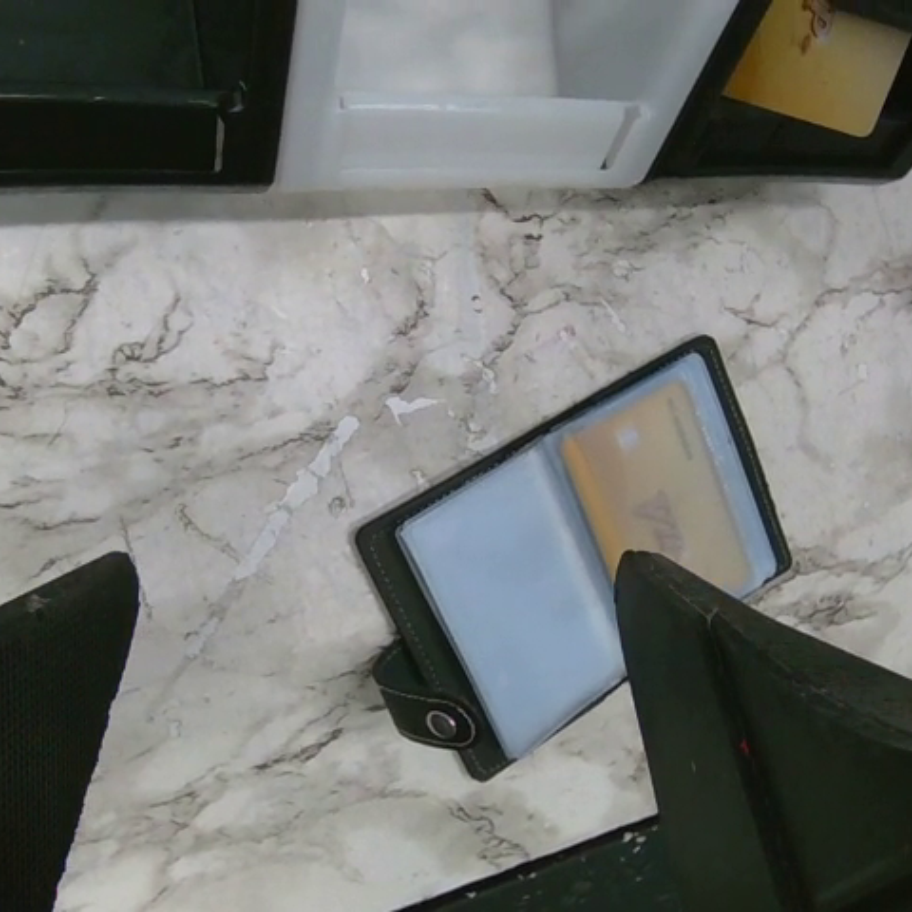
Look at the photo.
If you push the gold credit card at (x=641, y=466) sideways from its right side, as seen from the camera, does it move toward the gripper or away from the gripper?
toward the gripper
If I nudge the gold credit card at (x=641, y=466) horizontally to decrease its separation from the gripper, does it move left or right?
left
